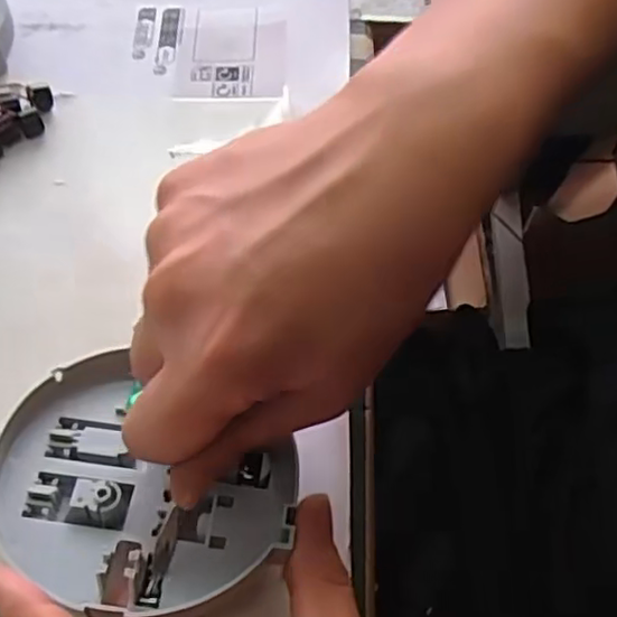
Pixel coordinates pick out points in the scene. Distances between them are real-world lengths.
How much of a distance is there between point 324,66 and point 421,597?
28.4 cm

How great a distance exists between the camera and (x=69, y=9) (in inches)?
15.31

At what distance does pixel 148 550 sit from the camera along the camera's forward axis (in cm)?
22.2

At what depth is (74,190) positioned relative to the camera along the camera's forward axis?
13.04 inches

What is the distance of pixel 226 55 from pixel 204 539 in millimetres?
255

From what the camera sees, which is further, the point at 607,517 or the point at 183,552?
the point at 607,517

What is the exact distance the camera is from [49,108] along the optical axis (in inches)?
13.77

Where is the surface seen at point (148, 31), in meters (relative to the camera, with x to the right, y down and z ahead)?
(-0.085, -0.143, 0.387)

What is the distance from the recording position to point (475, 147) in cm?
21.5

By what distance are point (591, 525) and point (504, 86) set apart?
252 millimetres

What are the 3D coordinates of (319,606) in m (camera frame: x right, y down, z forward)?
(0.003, 0.091, 0.209)

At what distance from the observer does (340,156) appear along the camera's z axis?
0.669ft

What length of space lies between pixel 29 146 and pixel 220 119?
3.62 inches

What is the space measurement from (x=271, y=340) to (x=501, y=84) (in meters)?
0.10

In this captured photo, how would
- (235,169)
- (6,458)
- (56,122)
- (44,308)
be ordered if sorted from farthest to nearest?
(56,122) → (44,308) → (6,458) → (235,169)

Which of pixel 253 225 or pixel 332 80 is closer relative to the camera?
pixel 253 225

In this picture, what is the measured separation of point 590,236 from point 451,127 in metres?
0.94

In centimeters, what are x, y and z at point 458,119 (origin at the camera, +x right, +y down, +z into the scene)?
(4.1, -5.1, 21.0)

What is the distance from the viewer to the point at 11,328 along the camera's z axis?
29.4 centimetres

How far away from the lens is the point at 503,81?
0.725 ft

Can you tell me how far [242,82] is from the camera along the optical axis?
0.37m

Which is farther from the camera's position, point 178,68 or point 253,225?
point 178,68

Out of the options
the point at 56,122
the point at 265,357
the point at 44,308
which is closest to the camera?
the point at 265,357
